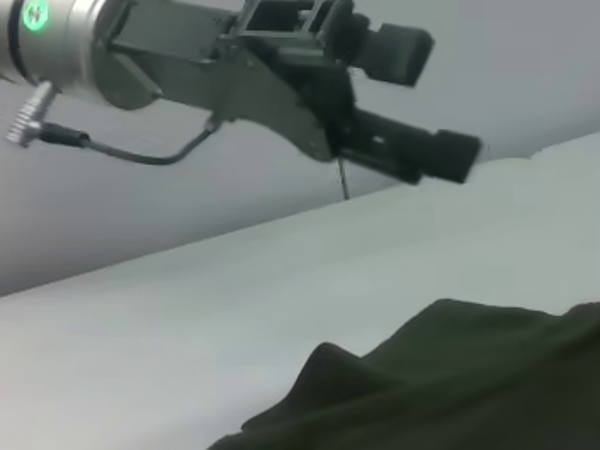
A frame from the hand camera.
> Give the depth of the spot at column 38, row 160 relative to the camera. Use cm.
about 81.9 cm
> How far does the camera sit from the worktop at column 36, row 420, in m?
about 0.602 m
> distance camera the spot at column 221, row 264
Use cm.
about 78.6 cm
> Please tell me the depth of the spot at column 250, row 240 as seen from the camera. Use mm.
about 825 mm
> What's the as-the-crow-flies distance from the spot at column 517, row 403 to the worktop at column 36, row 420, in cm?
about 27.5 cm
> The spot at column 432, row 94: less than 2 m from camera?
yep
